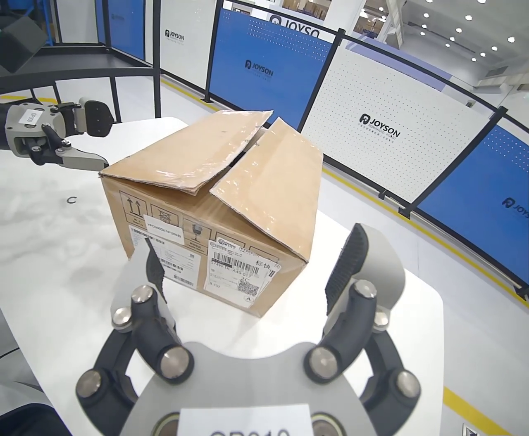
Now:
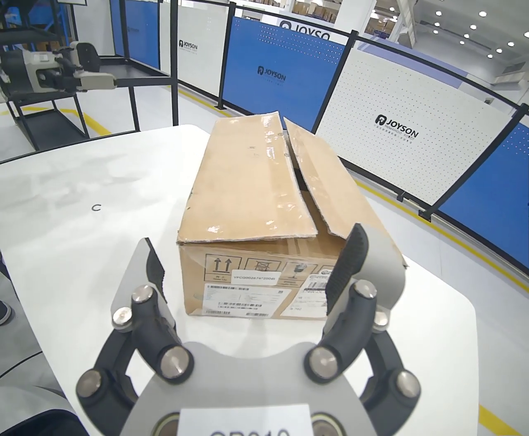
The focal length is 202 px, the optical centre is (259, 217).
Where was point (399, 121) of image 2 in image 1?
[382, 121]
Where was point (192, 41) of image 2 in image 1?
[179, 32]
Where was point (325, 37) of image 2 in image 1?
[314, 34]
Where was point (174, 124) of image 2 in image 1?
[156, 116]
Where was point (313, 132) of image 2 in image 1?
[299, 130]
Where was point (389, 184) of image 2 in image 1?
[371, 182]
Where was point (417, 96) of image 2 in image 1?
[399, 96]
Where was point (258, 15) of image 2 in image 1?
[248, 8]
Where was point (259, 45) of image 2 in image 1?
[247, 38]
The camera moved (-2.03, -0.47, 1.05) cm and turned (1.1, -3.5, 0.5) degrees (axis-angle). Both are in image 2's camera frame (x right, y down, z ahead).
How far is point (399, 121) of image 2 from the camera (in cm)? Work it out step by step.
In image 1: (382, 121)
Lens distortion: too large to triangulate
Estimated depth: about 182.5 cm
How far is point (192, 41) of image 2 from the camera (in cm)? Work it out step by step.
In image 1: (179, 32)
Lens distortion: too large to triangulate
Estimated depth: about 264.4 cm
